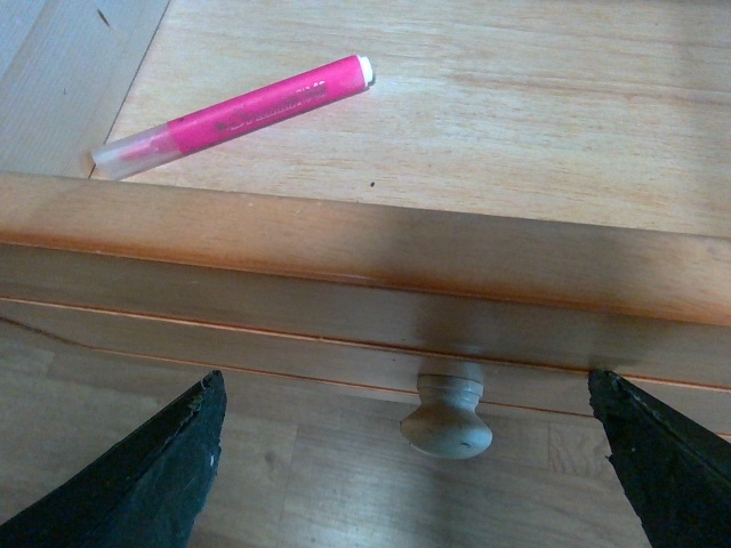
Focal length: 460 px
> on the wrist cam picture how far up or down is the pink marker seen at (149, 148) from where the fingers aim
Use cm. A rough figure will do. Answer in a sentence.
Looking through the wrist camera, the vertical separation between the gripper's forward line and the pink marker seen at (149, 148) is 2 centimetres up.
> How far away from the viewer does the pink marker seen at (149, 148) sit? Use cm. A rough figure will do. Answer in a sentence.
Measured from the camera, the pink marker seen at (149, 148) is 20 centimetres away.
> Give the horizontal offset in the image from the fingertips to the pink marker seen at (149, 148). Use cm. A rough figure will do. Answer in a sentence.
The sideways correction needed to align the end effector with the pink marker seen at (149, 148) is 10 centimetres left.
